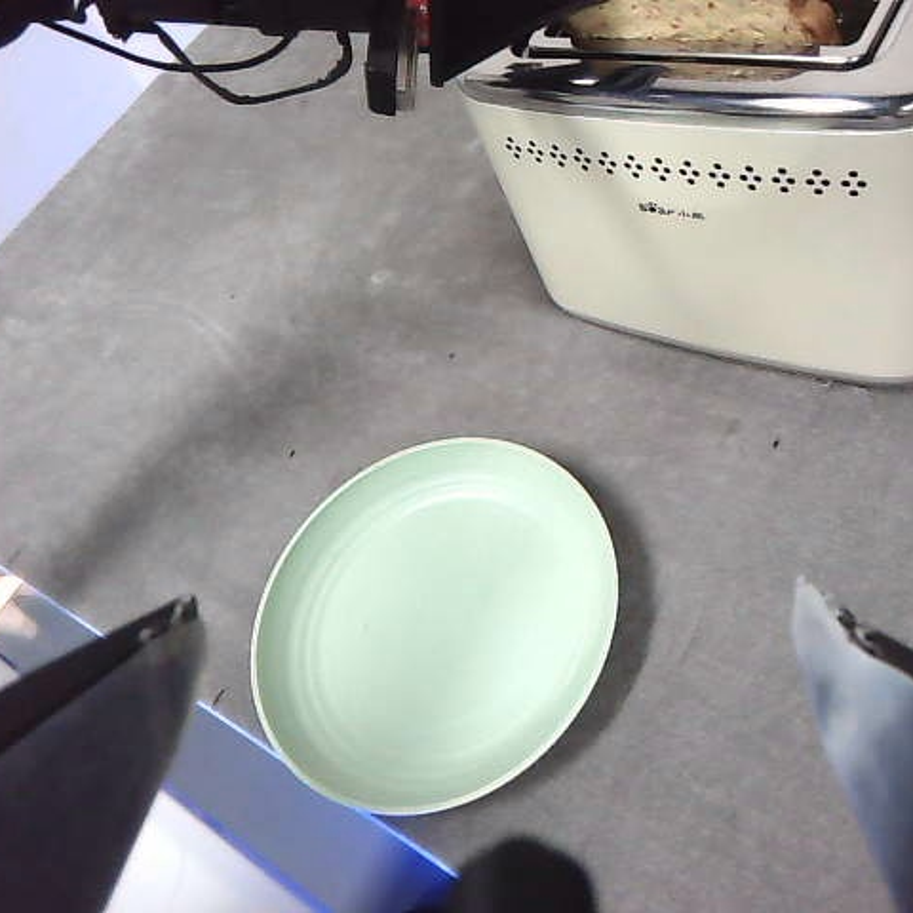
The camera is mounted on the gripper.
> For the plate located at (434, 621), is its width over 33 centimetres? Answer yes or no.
No.
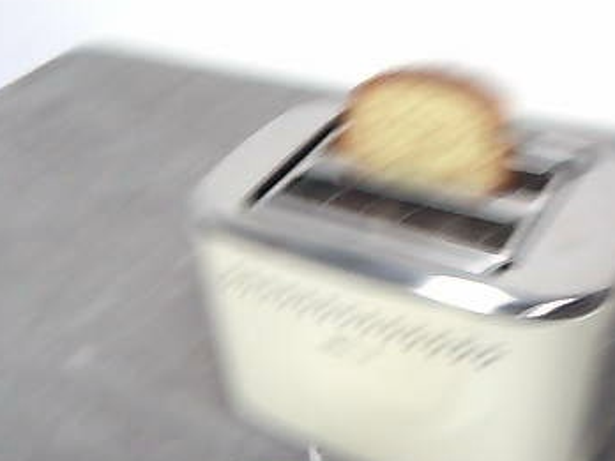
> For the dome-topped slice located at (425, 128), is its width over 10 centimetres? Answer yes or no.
No.
